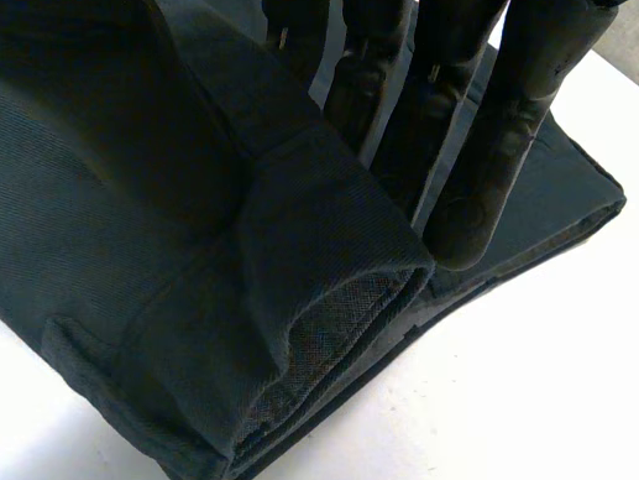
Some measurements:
point [623, 102] depth (from camera) (millimeters): 566
depth diff point [627, 48] - point [593, 113] (millimeters): 91
point [575, 97] observed depth (millimeters): 532
point [619, 94] depth value (millimeters): 577
point [628, 43] observed depth (millimeters): 609
